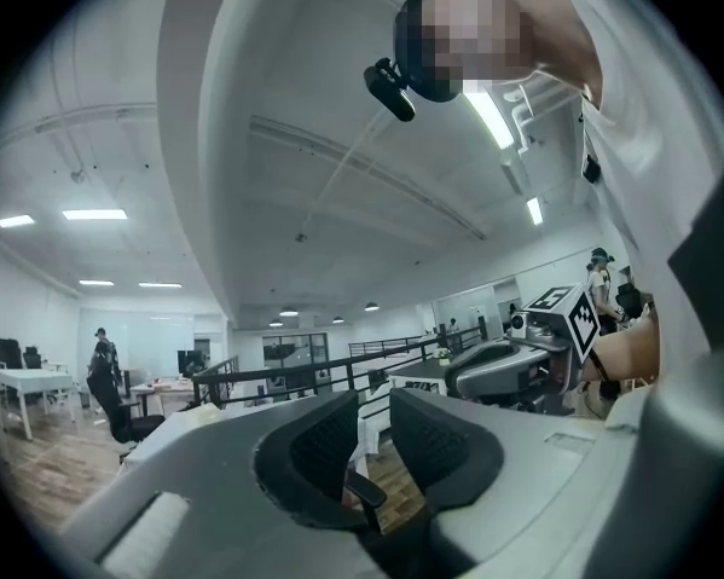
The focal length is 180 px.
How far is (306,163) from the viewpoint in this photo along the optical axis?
2.410 m

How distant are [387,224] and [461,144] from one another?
2.365 m

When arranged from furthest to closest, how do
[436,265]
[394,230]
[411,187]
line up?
[436,265] > [394,230] > [411,187]

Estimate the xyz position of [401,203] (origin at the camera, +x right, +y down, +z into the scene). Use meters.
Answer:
(0.828, -1.806, 3.597)

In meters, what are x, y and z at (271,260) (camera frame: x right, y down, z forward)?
(-2.502, -0.808, 4.758)

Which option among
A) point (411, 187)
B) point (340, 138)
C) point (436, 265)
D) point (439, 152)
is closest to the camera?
point (340, 138)

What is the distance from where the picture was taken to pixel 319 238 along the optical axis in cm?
431.0

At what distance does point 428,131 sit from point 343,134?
1.151m

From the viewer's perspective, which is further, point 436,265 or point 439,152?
point 436,265

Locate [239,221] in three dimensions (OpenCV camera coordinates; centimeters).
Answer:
(-247.3, -138.0, 322.5)

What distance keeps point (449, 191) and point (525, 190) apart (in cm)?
141.7

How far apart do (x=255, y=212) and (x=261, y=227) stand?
479 mm

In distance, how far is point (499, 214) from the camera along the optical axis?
3.941 meters

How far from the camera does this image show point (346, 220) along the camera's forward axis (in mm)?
3845

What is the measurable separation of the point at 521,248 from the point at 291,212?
598.0 cm

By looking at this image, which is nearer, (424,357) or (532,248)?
(424,357)

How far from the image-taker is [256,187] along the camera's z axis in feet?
8.626

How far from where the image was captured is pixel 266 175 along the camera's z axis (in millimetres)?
2459

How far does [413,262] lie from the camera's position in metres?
6.526

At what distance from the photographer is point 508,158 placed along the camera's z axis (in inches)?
66.25

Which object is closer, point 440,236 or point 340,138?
point 340,138

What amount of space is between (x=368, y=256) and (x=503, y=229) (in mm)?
4265

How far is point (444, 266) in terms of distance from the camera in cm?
597.3
